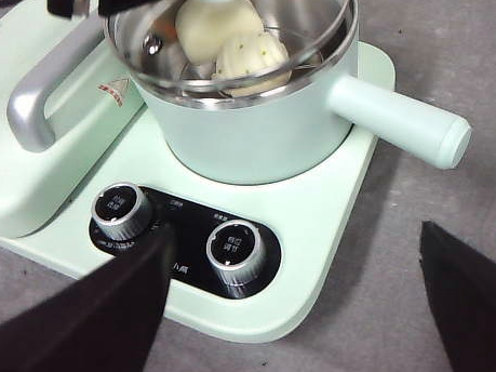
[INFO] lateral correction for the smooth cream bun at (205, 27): Left
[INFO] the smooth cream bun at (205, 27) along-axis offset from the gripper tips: 24.8 centimetres
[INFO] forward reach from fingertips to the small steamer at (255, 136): 17.2 centimetres
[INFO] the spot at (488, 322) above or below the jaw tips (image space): Below
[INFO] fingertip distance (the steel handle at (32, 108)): 26.2 centimetres
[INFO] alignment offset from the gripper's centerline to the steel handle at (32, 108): Left: 17.1 centimetres, down: 3.4 centimetres
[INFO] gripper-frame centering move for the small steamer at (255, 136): Left: 2.5 centimetres, down: 4.4 centimetres
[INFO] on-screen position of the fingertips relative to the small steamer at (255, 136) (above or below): Below
